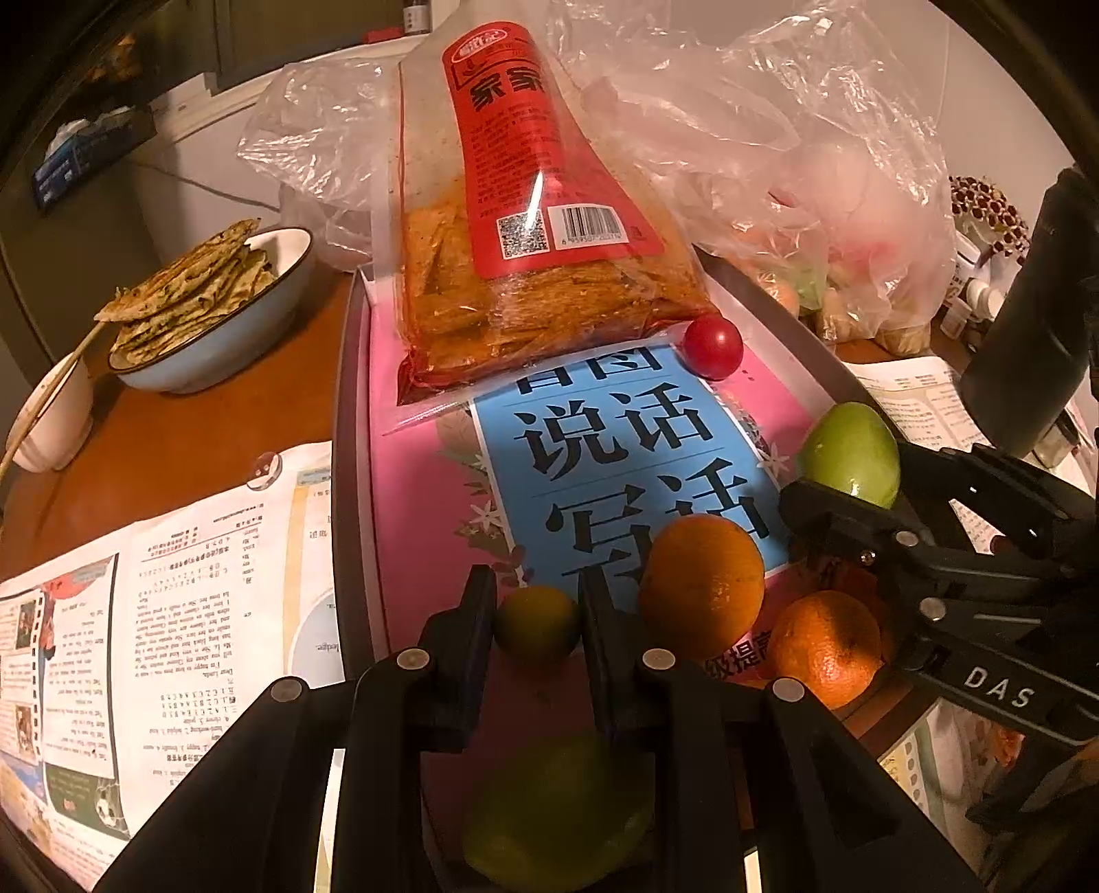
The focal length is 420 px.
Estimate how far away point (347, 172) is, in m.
0.228
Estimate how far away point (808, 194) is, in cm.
17.8
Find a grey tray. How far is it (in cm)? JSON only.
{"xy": [342, 426], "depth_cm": 14.8}
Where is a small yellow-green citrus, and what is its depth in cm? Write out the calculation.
Position in the image: (538, 622)
Opposite edges: (506, 652), (572, 598)
Apparent size = √((572 − 506)² + (652 − 598)²) = 85 px
Actual size ≈ 2.3 cm
Depth = focal length × actual size ÷ apparent size = 420 × 2.3 ÷ 85 = 11.4 cm
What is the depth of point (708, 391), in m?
0.197
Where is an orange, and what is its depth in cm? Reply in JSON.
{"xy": [701, 584], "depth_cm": 10.1}
